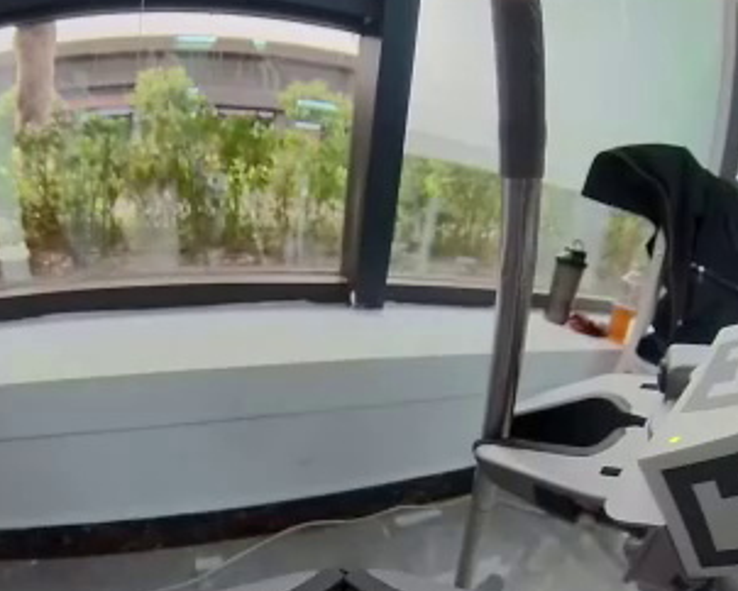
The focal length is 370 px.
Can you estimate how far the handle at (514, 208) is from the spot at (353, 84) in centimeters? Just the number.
77.4
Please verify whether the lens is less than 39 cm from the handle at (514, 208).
Yes.
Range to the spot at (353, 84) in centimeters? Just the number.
81.9
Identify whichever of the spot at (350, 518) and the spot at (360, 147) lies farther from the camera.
spot at (360, 147)
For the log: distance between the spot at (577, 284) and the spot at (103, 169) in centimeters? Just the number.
117.1
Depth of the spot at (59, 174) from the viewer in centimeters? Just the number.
63.9
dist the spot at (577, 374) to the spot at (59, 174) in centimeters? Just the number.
122.9
